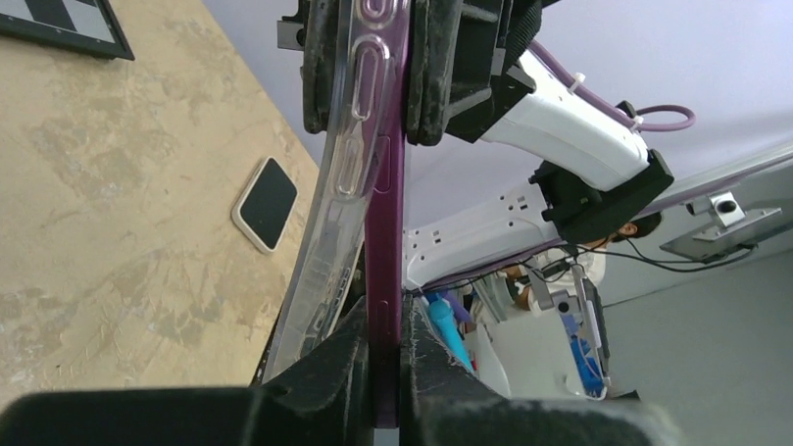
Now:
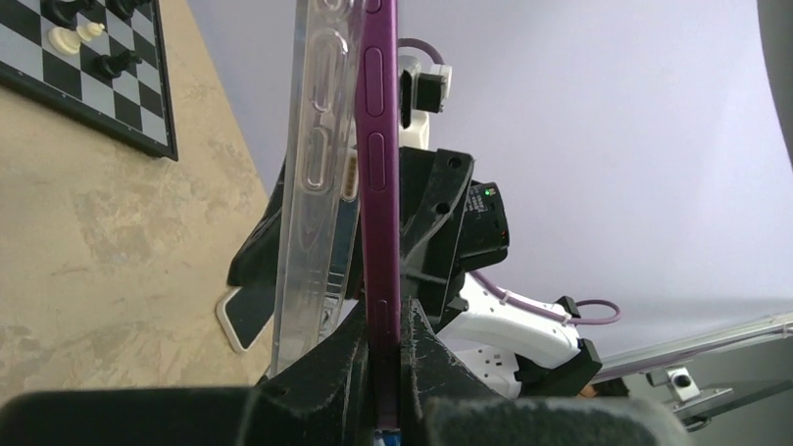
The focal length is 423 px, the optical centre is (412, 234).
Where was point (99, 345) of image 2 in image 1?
[122, 284]
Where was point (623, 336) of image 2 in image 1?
hidden
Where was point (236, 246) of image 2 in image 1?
[235, 143]
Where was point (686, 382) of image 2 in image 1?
[730, 207]
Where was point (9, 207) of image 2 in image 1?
out of view
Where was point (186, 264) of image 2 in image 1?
[185, 177]
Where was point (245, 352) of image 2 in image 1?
[273, 252]
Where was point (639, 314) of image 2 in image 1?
[688, 138]
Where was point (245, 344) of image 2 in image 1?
[271, 245]
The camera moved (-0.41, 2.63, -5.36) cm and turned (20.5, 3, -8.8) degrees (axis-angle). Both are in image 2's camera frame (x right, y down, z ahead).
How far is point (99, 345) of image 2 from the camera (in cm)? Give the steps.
Same point in image 1: (122, 284)
Lens distortion: small
With the camera's turn undone = (122, 284) rotated by (-20.5, -3, 8.8) degrees = (40, 400)
Disparity in x = 40 - 99 = -59 px
Pixels from centre = 40 - 412 = -372 px
Depth = (focal length · move right - pixels from centre · move ahead) / disparity = (423 · (-0.41) - (-372) · (-5.36)) / (-59) = (-173.43 - 1993.92) / (-59) = -2167.35 / (-59) = 36.7 cm
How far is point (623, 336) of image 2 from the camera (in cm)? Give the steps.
Same point in image 1: hidden, so can't triangulate
Estimated depth ≈ 82.3 cm
